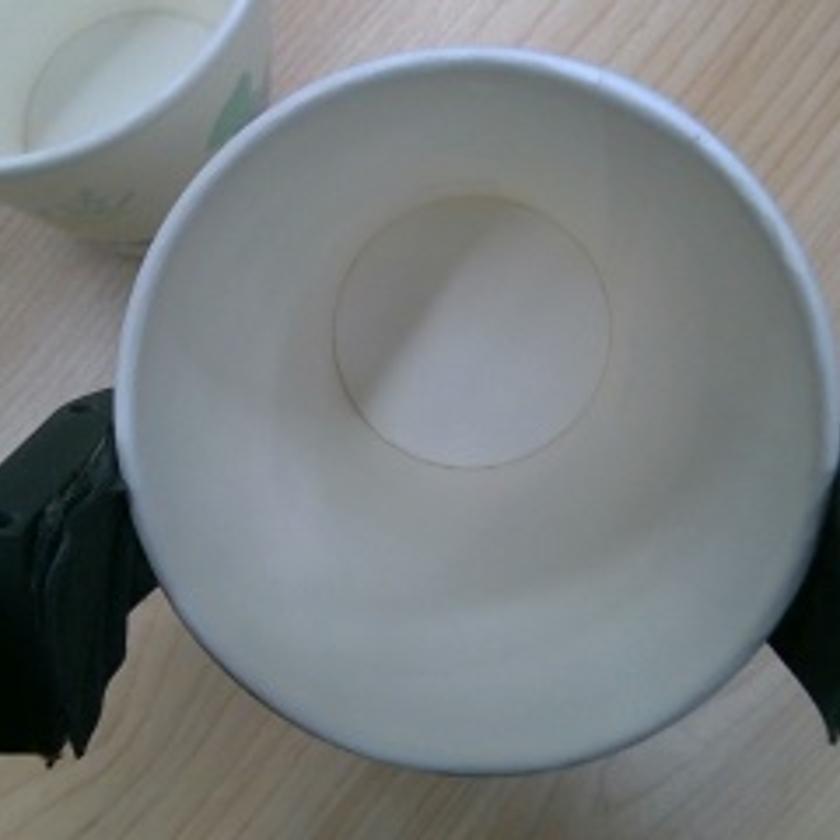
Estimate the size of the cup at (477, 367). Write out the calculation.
Real size ≈ 7.4 cm
Edge pixels: (477, 50), (477, 771)
Apparent size = 771 - 50 = 721 px
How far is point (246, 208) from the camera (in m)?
0.087
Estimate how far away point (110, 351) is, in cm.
16.4
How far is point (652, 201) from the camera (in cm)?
8.8
